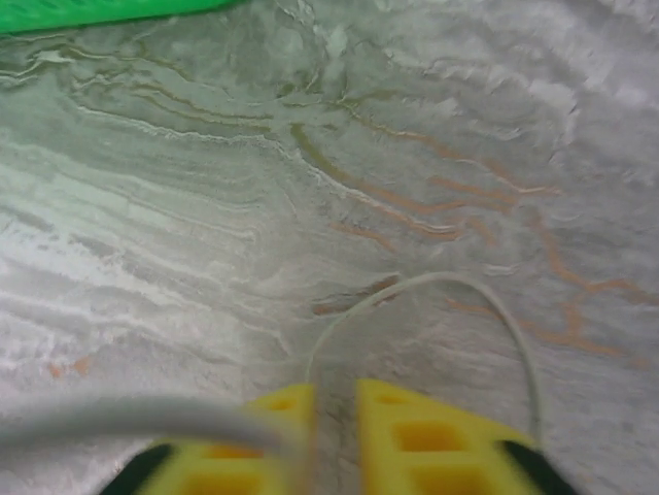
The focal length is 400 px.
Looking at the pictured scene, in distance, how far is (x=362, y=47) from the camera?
0.11m

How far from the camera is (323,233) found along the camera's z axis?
0.11 meters

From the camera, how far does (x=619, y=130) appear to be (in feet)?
0.34

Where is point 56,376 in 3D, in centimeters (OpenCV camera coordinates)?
(-7.5, 3.5, 10.8)

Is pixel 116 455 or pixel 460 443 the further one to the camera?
pixel 116 455

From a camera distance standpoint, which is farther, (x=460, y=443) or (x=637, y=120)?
(x=637, y=120)

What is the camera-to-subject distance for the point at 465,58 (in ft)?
0.35

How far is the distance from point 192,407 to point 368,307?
0.173 feet

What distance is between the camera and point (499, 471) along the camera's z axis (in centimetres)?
5.6

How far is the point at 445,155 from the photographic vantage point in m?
0.10

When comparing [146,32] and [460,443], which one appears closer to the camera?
[460,443]

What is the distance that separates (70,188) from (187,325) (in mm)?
53

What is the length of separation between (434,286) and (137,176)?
8.6cm

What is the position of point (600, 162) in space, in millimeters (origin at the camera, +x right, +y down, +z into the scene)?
(69, -22, 102)

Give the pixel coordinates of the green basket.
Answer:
(104, 13)

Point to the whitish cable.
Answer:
(443, 276)

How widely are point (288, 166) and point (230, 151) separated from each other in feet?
0.06

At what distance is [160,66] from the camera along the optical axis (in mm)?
115

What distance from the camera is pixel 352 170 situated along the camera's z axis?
107 millimetres
